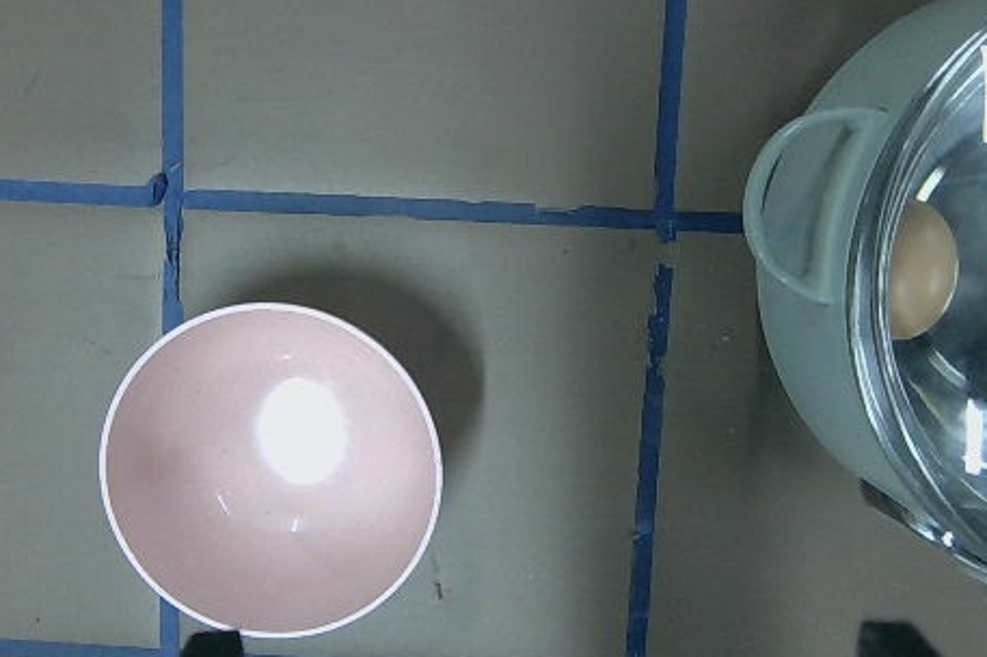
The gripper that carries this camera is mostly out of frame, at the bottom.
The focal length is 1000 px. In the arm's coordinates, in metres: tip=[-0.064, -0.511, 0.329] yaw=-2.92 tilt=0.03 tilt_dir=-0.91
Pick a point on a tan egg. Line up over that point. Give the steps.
Tan egg: at (923, 277)
Spot straight below the gripper: (506, 353)
Offset right in the picture: about 0.169 m
Offset up in the picture: about 0.039 m
Picture right, in the arm's axes = (cos(yaw), sin(yaw)) = (cos(-2.92), sin(-2.92)) = (-0.976, -0.220)
Picture up, in the arm's axes = (-sin(yaw), cos(yaw)) = (0.220, -0.976)
Move = offset right * picture right + offset up * picture up = 0.169 * (-0.976, -0.220) + 0.039 * (0.220, -0.976) = (-0.156, -0.075) m
New position = tip + move = (-0.064, -0.511) + (-0.156, -0.075) = (-0.220, -0.586) m
Distance to move = sqrt((-0.156)^2 + (-0.075)^2) = 0.173 m
Lined up already (within 0.02 m)? 0.173 >= 0.02, so no
